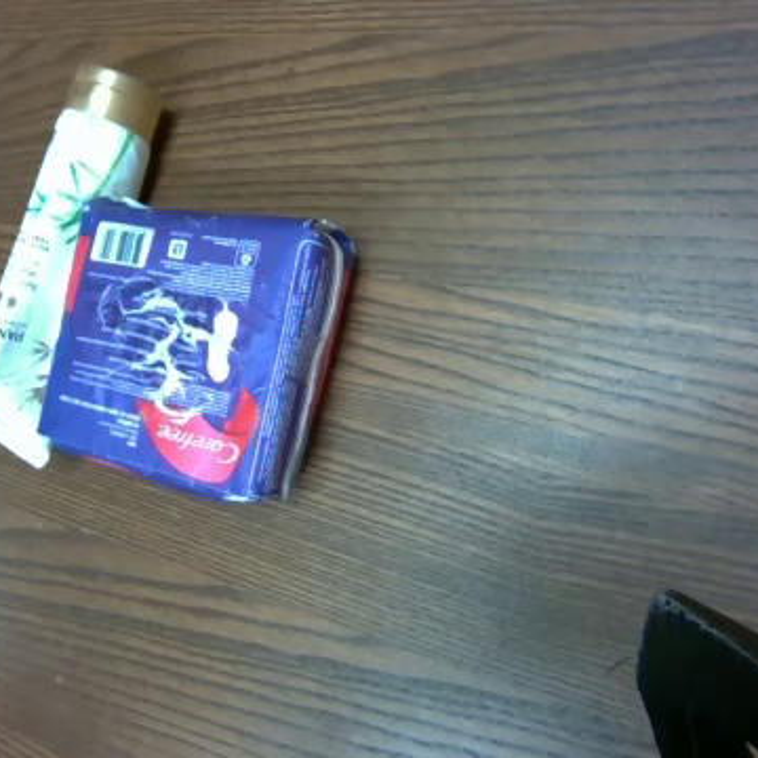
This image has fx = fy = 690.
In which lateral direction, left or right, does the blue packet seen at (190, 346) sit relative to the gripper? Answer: Left.
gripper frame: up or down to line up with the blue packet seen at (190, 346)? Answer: Down.
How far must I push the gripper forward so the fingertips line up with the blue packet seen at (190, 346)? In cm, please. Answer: 19.8cm.
